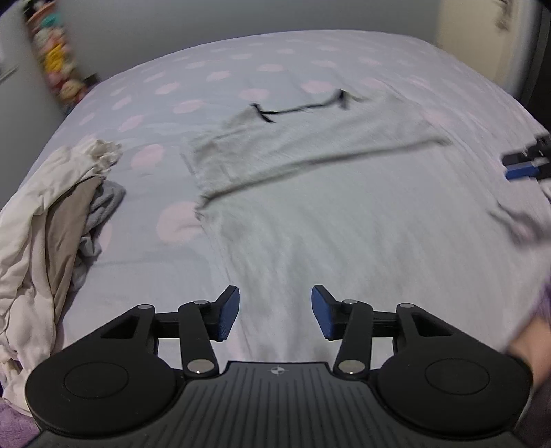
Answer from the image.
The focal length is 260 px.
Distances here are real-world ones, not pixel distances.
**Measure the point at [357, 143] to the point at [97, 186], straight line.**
16.9 inches

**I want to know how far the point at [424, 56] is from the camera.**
27.5 inches

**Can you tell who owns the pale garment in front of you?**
No, I can't tell.

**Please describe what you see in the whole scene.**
A pale grey piece of clothing or cloth is spread out on a light surface with a faint pattern, and its far part looks folded over. Bunched cream and brown fabric lies along the left side. My black gripper is visible along the bottom edge.

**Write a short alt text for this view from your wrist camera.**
Black gripper jaws in front of a pale grey cloth laid out on a light patterned surface.

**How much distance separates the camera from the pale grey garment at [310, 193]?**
12.9 inches

